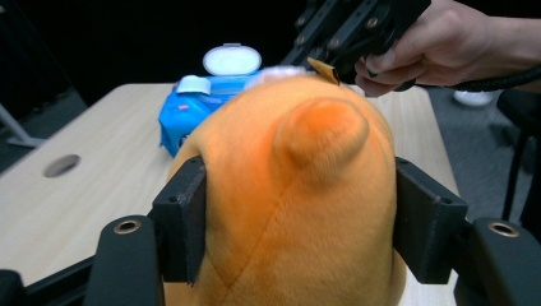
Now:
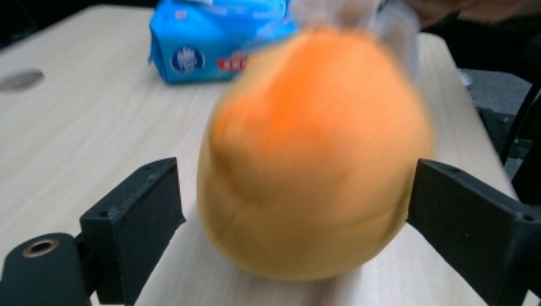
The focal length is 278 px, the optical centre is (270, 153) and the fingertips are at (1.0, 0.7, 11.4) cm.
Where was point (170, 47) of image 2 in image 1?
[176, 134]
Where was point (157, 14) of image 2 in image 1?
[164, 109]
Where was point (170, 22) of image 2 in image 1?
[175, 114]
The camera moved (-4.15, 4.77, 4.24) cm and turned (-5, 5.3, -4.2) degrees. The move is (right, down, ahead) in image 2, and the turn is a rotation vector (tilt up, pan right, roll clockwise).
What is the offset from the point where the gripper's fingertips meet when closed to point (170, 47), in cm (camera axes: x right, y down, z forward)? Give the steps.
Match in image 1: (176, 134)
Lens distortion: small
Corrected for the turn = (176, 134) rotated by (5, -5.3, 4.2) degrees = (148, 100)
Parallax in y = 100 - 47 = 53 px
Pixels from centre = 100 - 153 = -53 px
Depth = (focal length × move down - pixels from centre × move ahead) / parallax = (278 × 4.77 - (-53) × 4.24) / 53 = (1326.06 - (-224.72)) / 53 = 1550.78 / 53 = 29.3 cm
Right of the camera ≈ -10.7 cm
Down from the camera ≈ -11.3 cm
From the fingertips = (right, down, depth) - fingertips = (-10.7, -11.3, 29.3) - (1.0, 0.7, 11.4) = (-11.7, -12.0, 17.9) cm
Between the fingers? no
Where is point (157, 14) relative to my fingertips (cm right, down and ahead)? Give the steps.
Match in image 1: (164, 109)
Lens distortion: small
Corrected for the turn = (164, 109) rotated by (5, -5.3, 4.2) degrees = (136, 72)
Parallax in y = 72 - 14 = 58 px
Pixels from centre = 72 - 153 = -81 px
Depth = (focal length × move down - pixels from centre × move ahead) / parallax = (278 × 4.77 - (-81) × 4.24) / 58 = (1326.06 - (-343.44)) / 58 = 1669.5 / 58 = 28.8 cm
Right of the camera = (x - centre x) × depth / focal length = (157 - 270) × 28.8 / 278 = -11.7 cm
Down from the camera = (y - centre y) × depth / focal length = (14 - 153) × 28.8 / 278 = -14.4 cm
From the fingertips = (right, down, depth) - fingertips = (-11.7, -14.4, 28.8) - (1.0, 0.7, 11.4) = (-12.7, -15.1, 17.4) cm
Between the fingers? no
